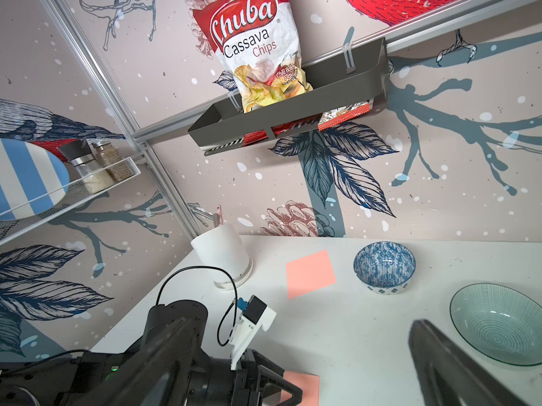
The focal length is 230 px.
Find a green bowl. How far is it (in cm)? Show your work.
Position in the image: (503, 323)
Edges: (488, 356), (520, 293)
Span in pixels = √((520 − 488)² + (356 − 293)²) = 71 px
Real span ≈ 9.7 cm
Depth = focal length × real span / span in pixels = 230 × 9.7 / 71 = 31.4 cm
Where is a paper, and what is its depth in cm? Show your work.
Position in the image: (311, 275)
Edges: (287, 281), (331, 266)
Span in pixels = √((331 − 287)² + (281 − 266)²) = 46 px
Real span ≈ 11.7 cm
Depth = focal length × real span / span in pixels = 230 × 11.7 / 46 = 58.5 cm
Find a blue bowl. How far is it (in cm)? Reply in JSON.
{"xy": [383, 264], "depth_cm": 50.6}
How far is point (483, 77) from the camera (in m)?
0.405
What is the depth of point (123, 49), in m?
0.644
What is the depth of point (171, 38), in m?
0.581
